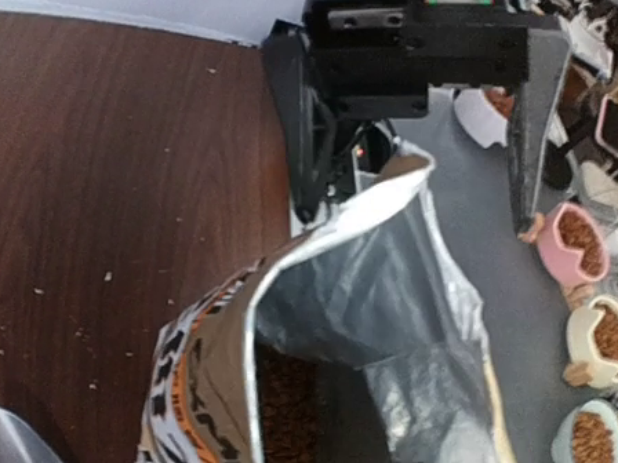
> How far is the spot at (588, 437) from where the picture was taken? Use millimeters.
~439mm
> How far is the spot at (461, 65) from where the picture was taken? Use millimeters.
~196mm
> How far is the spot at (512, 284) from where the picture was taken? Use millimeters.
~579mm
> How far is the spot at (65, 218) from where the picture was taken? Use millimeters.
~417mm
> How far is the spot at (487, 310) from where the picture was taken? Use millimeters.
~543mm
